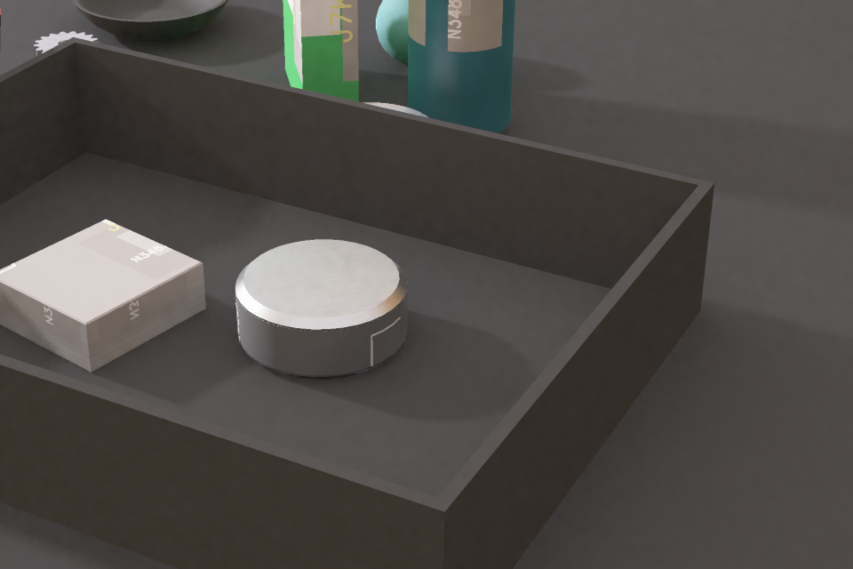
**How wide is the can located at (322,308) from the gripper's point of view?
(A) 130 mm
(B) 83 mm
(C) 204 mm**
(B) 83 mm

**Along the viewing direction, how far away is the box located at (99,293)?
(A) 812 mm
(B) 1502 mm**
(A) 812 mm

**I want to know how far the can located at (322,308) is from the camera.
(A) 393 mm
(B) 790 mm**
(B) 790 mm

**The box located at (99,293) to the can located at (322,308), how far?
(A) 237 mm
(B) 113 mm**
(B) 113 mm

